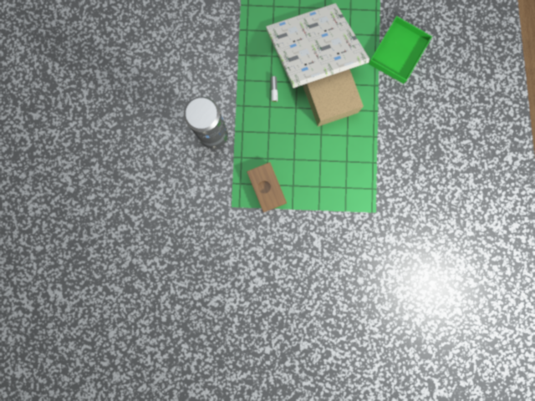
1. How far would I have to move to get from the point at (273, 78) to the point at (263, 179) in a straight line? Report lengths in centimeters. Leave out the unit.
18
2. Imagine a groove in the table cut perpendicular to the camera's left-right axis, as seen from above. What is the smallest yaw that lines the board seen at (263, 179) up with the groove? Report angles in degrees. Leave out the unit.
25
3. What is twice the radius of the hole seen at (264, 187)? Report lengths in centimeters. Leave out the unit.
2
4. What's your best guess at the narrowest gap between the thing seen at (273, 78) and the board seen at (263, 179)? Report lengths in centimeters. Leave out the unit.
11
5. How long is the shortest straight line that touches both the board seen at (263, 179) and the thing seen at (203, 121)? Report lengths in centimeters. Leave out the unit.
7
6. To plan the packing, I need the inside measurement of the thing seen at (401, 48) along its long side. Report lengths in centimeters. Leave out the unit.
9
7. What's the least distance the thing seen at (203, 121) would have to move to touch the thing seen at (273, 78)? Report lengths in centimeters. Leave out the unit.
9
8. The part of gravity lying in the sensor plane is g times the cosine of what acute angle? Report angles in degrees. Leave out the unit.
86
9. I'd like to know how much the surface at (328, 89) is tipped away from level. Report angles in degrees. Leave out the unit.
0
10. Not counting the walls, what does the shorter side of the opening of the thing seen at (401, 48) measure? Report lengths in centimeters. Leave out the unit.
7
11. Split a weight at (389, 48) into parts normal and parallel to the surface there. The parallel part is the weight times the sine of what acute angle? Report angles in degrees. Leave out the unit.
0
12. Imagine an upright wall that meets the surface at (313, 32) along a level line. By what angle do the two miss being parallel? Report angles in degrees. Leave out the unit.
68
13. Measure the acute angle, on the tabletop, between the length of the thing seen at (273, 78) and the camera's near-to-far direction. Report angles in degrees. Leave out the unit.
5
